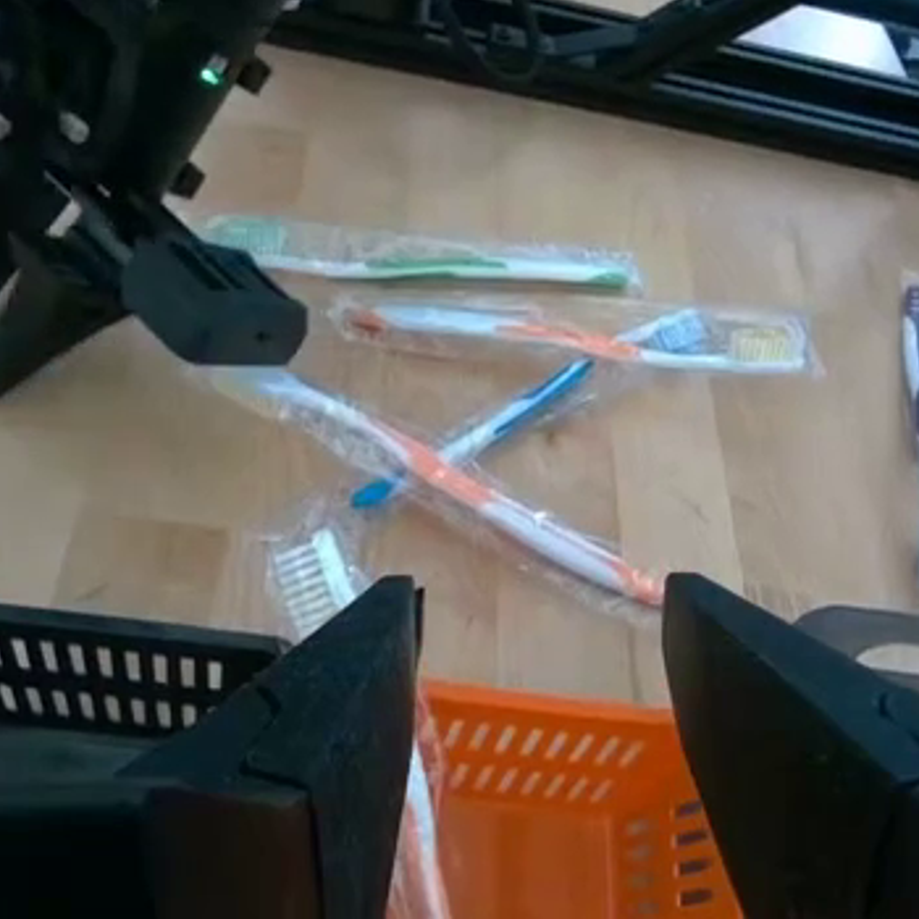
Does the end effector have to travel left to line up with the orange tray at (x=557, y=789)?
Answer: no
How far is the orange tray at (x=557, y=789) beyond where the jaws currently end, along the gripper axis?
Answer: 3.9 in
